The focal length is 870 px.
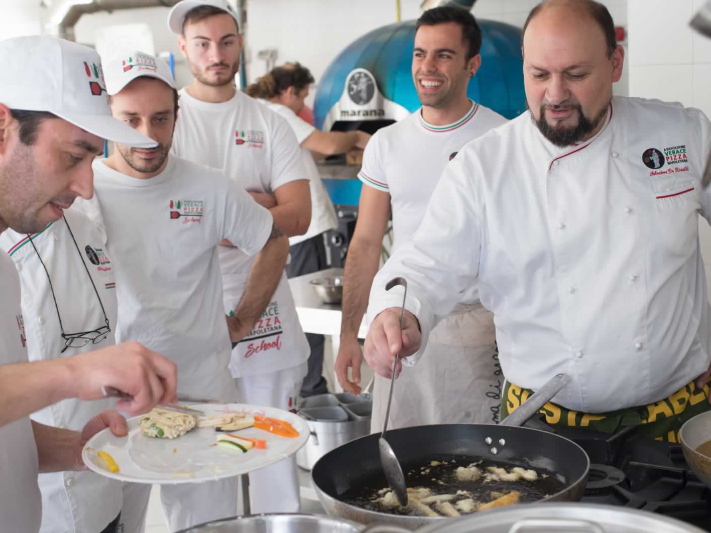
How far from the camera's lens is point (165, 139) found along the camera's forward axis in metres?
2.49

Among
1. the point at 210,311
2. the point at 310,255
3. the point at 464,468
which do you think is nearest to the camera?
the point at 464,468

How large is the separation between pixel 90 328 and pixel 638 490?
129 centimetres

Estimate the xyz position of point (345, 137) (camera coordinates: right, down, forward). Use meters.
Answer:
(-0.07, -0.83, 5.59)

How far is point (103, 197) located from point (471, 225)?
1.06 m

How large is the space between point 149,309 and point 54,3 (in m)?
7.03

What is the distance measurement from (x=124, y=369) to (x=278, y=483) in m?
2.04

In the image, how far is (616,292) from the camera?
6.19 ft

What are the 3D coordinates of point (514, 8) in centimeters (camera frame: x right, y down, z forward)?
(134, -219, 728)

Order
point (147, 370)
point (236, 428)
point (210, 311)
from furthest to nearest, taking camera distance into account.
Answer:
point (210, 311)
point (236, 428)
point (147, 370)

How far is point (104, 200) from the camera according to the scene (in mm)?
2422

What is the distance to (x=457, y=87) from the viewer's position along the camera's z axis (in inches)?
115

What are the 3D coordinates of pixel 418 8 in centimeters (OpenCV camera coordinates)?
(56, -231, 775)

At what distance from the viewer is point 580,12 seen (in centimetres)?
189

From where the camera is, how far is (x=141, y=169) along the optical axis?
245cm

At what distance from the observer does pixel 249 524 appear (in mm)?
1182

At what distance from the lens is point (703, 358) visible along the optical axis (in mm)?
1951

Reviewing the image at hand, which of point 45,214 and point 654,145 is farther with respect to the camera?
point 654,145

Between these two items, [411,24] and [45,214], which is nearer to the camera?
[45,214]

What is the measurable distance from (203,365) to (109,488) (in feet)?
1.96

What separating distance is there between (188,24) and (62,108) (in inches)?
70.6

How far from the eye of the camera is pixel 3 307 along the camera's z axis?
4.99ft
